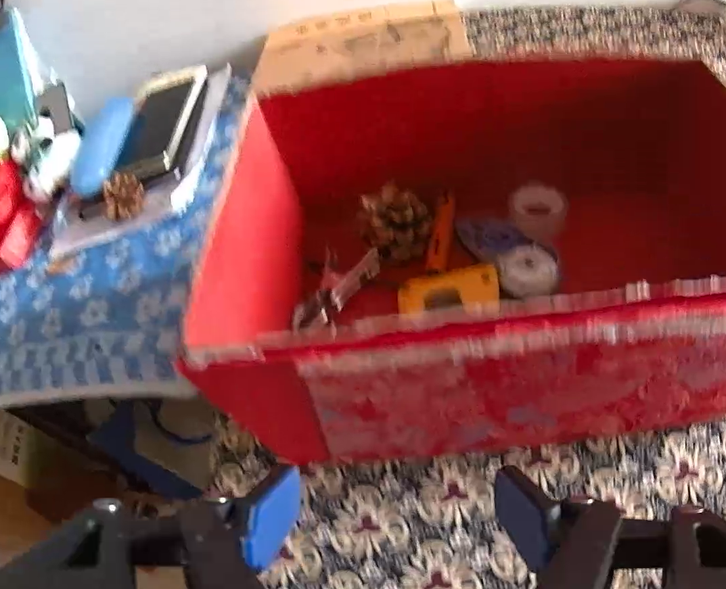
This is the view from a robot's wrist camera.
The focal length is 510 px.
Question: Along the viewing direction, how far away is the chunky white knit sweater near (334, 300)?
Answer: not found

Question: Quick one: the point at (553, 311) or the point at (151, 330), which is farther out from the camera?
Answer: the point at (151, 330)

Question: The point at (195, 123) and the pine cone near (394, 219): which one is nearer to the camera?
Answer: the pine cone near (394, 219)

